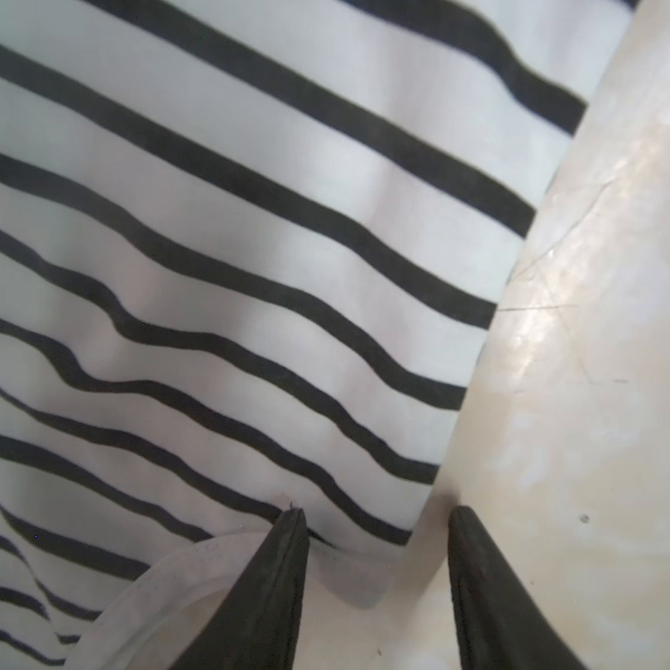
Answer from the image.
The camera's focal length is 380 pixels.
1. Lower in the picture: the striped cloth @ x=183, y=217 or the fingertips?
the fingertips
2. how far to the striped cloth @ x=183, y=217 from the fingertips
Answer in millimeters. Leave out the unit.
83
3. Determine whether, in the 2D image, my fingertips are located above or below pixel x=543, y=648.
above
